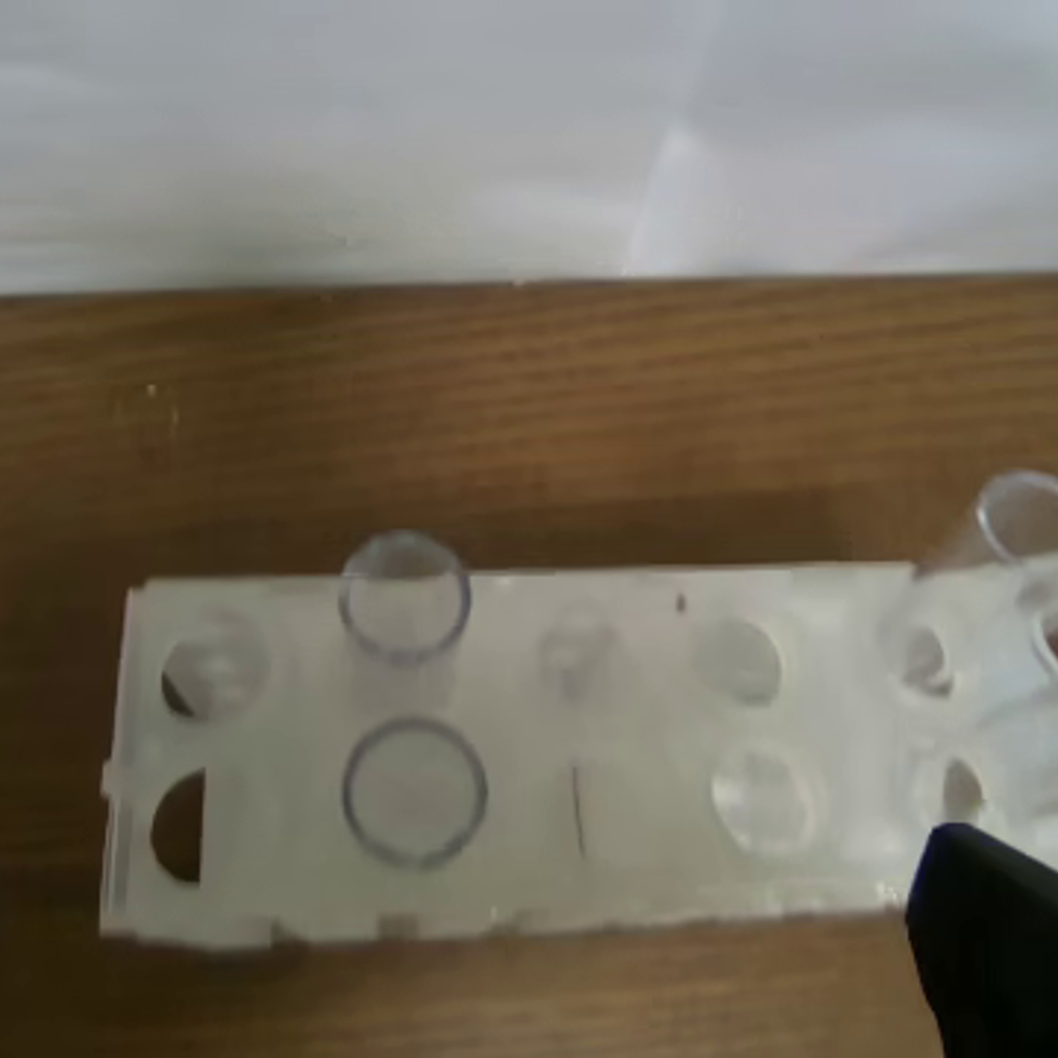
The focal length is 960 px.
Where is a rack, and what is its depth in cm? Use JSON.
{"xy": [668, 747], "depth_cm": 15.4}
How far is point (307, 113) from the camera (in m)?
0.249
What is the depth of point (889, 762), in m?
0.155
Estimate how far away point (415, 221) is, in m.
0.284
